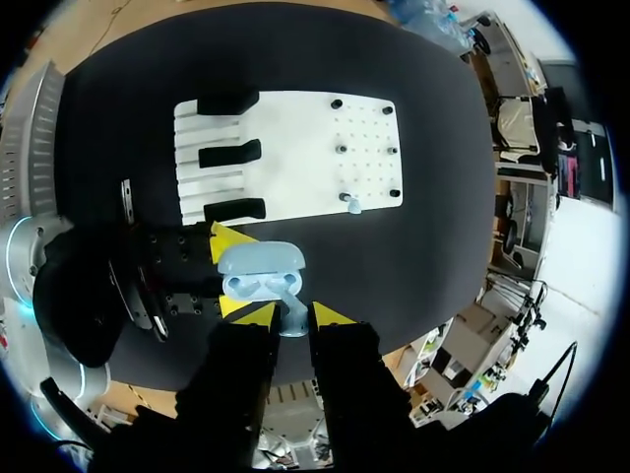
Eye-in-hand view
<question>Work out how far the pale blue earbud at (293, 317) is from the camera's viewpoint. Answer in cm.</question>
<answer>I'd say 10.0 cm.</answer>
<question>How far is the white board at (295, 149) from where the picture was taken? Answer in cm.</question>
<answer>About 23.1 cm from the camera.</answer>
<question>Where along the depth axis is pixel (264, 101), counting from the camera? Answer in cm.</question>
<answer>About 20.8 cm from the camera.</answer>
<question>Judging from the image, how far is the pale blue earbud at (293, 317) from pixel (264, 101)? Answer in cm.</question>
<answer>About 22.7 cm.</answer>
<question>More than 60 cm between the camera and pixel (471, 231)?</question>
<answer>no</answer>
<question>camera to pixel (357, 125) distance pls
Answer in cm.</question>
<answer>The depth is 24.2 cm.</answer>
